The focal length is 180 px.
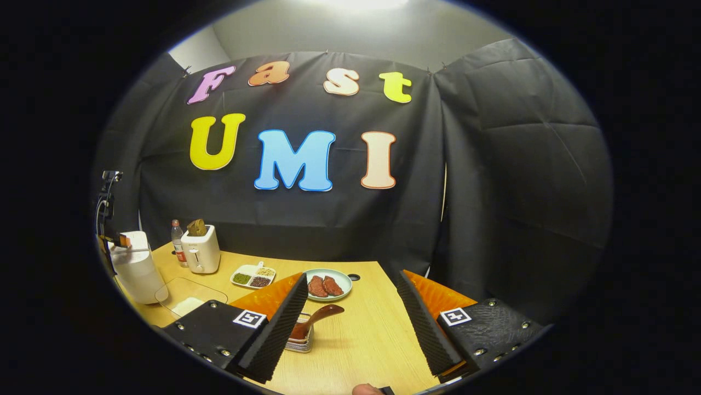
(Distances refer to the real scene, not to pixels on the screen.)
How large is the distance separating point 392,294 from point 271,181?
0.700m

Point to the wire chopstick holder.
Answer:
(300,345)

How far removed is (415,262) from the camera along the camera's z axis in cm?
82.8

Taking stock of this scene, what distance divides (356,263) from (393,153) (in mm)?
606

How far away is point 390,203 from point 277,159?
569mm

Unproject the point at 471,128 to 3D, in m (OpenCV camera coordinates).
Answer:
(0.595, -0.405, 0.660)

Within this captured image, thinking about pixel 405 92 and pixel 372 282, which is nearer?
pixel 372 282

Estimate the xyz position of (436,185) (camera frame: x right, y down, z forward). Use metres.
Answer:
(0.429, -0.083, 0.817)

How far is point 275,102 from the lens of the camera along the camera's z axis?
2.248 feet

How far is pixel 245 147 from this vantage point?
26.48 inches

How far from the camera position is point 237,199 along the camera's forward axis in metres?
0.684

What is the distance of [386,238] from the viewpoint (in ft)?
2.688

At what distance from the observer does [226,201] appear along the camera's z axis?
66.6cm

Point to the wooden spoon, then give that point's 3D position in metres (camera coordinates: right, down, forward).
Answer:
[318,316], at (-0.058, 0.227, 0.238)

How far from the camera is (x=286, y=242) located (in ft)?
2.428

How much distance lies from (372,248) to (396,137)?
0.625 m

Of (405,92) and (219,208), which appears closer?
(219,208)

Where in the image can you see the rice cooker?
(133, 268)

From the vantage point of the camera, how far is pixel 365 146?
78.7 centimetres
